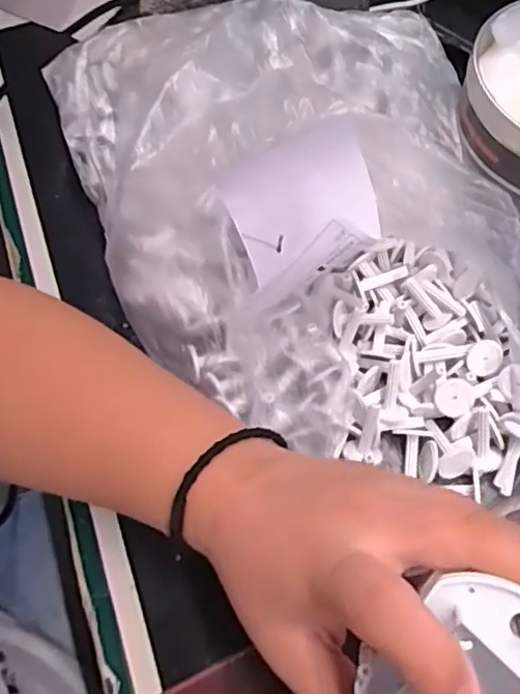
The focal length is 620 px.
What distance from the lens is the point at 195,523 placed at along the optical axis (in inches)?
10.11

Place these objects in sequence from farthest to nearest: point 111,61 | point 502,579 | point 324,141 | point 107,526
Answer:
point 111,61 → point 107,526 → point 324,141 → point 502,579

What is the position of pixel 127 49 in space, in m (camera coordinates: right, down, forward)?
(-0.076, -0.178, 0.366)

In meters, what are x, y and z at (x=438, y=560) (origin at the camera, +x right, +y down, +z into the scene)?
(0.058, 0.067, 0.199)

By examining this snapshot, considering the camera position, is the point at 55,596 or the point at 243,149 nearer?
the point at 243,149

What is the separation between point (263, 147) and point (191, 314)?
103mm

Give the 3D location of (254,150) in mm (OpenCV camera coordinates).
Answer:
(-2, -96, 293)

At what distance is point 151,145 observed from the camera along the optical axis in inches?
12.43

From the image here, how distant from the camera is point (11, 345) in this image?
303 mm

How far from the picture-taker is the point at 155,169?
1.072 ft

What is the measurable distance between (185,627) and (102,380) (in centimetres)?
11.7

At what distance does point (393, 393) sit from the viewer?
1.072 ft

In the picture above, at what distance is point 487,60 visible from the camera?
1.111ft

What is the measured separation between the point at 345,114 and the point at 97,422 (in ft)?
0.59

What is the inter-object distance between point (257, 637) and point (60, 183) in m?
0.32

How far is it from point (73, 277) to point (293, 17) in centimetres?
20.7

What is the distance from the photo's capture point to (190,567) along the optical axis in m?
0.31

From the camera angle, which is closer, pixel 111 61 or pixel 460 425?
pixel 460 425

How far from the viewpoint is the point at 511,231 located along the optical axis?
285 mm

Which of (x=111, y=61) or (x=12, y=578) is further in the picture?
(x=12, y=578)

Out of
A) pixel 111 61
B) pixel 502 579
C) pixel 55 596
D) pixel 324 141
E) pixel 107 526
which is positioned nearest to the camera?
pixel 502 579

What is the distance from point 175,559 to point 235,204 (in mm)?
174

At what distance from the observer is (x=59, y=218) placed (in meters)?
0.42
